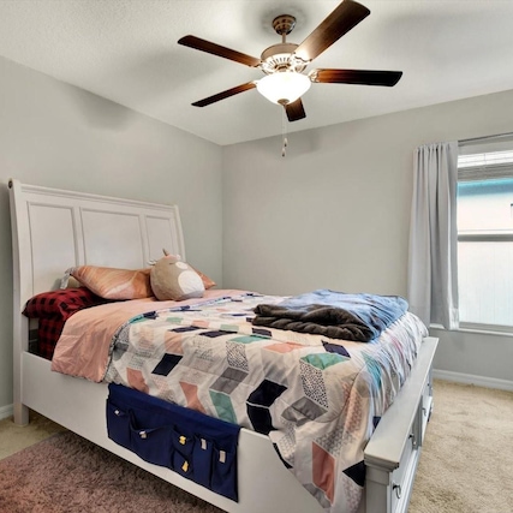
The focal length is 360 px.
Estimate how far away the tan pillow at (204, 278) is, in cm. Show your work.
Endpoints: (194, 267), (207, 290)
Physical span ≈ 23.2 cm
Span in the image = √((207 − 194)² + (290 − 267)²) = 26 px
Distance from the camera = focal length × physical span ÷ span in the image = 360 × 23.2 ÷ 26 = 321.2 cm
